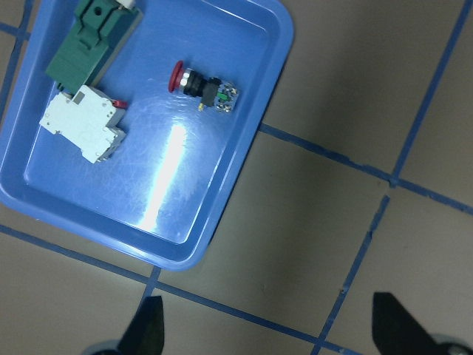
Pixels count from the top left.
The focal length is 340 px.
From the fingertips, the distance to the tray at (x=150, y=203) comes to 11.7 inches.
